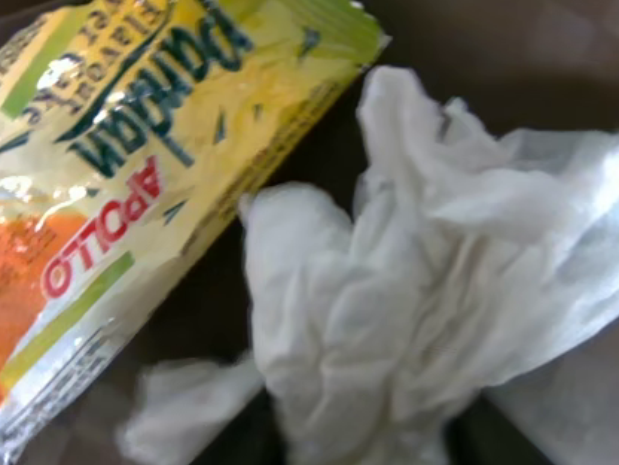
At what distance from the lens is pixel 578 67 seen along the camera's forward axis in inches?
3.84

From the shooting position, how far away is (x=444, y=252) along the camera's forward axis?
82 mm

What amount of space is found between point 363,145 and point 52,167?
6.0cm

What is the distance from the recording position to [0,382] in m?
0.10

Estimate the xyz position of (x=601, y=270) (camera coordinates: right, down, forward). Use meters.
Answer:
(0.051, 0.007, 0.079)

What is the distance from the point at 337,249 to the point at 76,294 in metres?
0.05

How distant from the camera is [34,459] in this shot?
0.11 metres

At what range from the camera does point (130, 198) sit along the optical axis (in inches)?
3.74

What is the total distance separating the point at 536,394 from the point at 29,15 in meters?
0.14

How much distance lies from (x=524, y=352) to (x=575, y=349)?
0.03 m

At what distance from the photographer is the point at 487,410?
0.241ft

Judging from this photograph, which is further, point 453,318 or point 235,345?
point 235,345

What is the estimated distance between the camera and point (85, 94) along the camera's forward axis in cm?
9.6

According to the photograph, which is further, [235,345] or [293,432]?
[235,345]

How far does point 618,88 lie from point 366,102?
56 mm

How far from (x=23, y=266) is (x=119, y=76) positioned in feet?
0.13

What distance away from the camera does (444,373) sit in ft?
0.26

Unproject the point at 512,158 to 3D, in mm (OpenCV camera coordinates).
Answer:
(37, -14, 85)

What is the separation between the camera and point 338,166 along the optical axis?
0.341ft

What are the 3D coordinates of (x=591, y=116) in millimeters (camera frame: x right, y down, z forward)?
(61, -25, 97)
